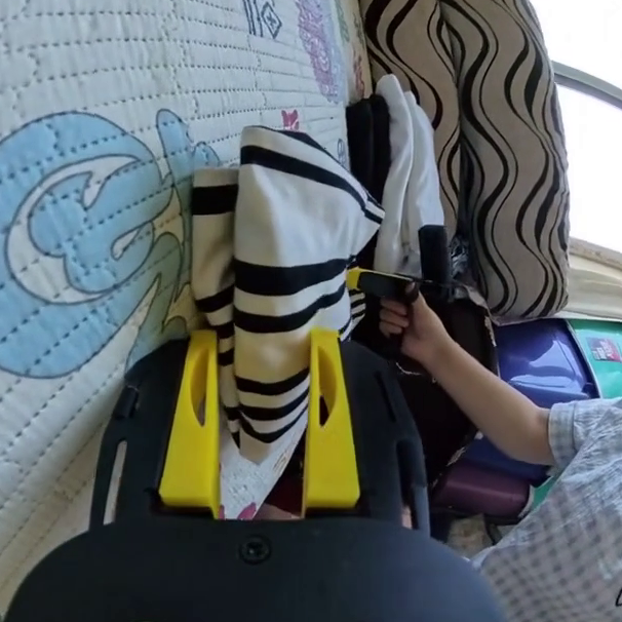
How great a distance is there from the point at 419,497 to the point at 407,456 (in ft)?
0.041

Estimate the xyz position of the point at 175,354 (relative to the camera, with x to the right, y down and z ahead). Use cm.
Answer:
(-4.9, 1.6, 9.7)

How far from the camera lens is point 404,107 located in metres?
0.366

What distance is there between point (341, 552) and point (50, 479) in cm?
9.4

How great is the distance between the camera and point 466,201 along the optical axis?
679 mm

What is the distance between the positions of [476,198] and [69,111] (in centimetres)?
80.9

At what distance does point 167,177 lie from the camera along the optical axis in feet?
0.316

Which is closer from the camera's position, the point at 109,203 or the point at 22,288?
the point at 22,288

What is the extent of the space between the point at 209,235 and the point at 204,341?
4.2 cm

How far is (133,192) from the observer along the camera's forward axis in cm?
8.3

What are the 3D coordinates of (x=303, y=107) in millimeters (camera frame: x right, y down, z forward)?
(-1, -162, 198)

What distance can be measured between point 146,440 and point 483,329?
0.790 meters

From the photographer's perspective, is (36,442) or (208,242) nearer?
(36,442)

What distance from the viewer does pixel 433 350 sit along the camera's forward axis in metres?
0.413

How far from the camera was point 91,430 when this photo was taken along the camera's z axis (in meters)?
0.077

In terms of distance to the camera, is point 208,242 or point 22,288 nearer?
point 22,288

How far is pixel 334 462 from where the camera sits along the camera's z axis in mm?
69

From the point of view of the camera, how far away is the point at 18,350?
5.2cm

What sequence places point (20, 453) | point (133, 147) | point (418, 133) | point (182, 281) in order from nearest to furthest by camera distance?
point (20, 453), point (133, 147), point (182, 281), point (418, 133)

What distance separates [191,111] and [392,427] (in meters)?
0.141

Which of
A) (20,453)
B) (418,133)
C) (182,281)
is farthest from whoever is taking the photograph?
(418,133)

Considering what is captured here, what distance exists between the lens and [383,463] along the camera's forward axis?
0.229 ft

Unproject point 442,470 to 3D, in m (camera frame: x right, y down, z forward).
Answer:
(0.413, 0.467, 0.749)
